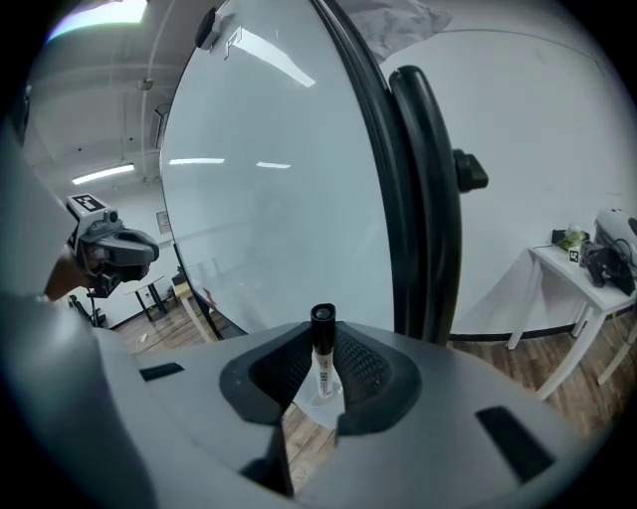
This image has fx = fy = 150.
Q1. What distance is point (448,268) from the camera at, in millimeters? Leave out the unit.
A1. 67

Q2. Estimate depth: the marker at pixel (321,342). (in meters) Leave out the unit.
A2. 0.101

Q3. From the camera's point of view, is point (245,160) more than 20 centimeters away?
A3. No.

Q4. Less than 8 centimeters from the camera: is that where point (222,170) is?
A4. No.

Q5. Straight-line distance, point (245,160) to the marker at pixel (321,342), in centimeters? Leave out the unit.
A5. 19.4

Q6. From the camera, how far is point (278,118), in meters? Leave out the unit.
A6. 0.103

